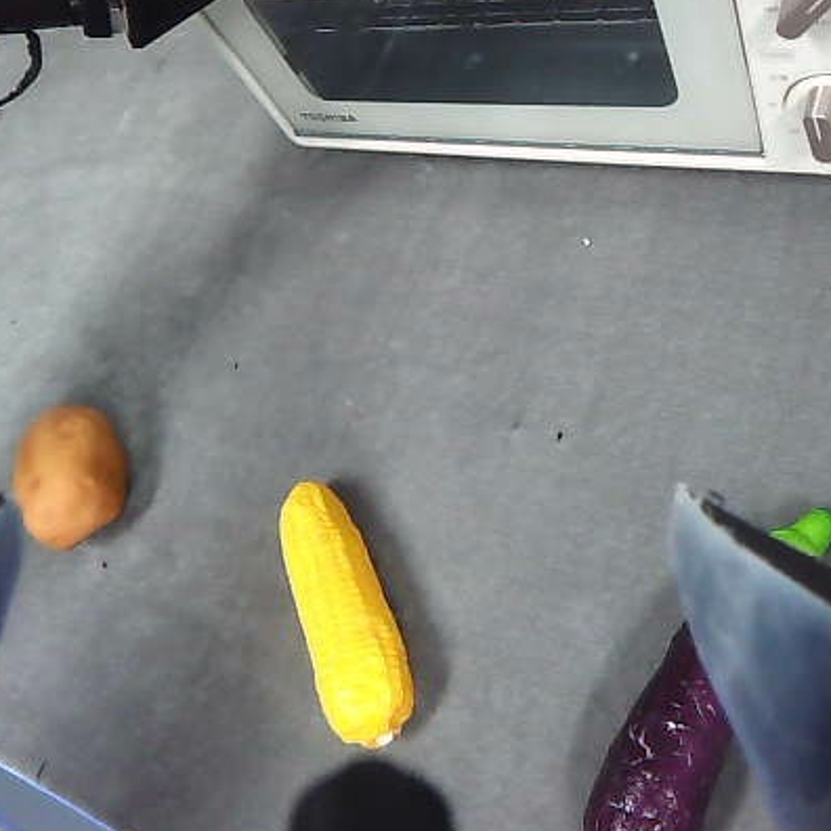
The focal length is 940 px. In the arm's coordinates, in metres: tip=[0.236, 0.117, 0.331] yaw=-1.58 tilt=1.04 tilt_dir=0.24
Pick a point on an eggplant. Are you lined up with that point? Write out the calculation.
Eggplant: pixel (676, 756)
Spot straight below the gripper: (654, 823)
Gap right in the image: about 0.012 m
Gap up in the image: about 0.021 m
Image right, in the arm's axes = (cos(yaw), sin(yaw)) = (cos(-1.58), sin(-1.58)) = (-0.009, -1.000)
Image up, in the arm's axes = (-sin(yaw), cos(yaw)) = (1.000, -0.009)
Move = gap right * image right + gap up * image up = 0.012 * (-0.009, -1.000) + 0.021 * (1.000, -0.009) = (0.021, -0.012) m
Goal = tip + move = (0.236, 0.117) + (0.021, -0.012) = (0.257, 0.105) m
Length of the move = sqrt(0.021^2 + (-0.012)^2) = 0.024 m
Lined up (within 0.02 m)? 0.024 >= 0.02, so no
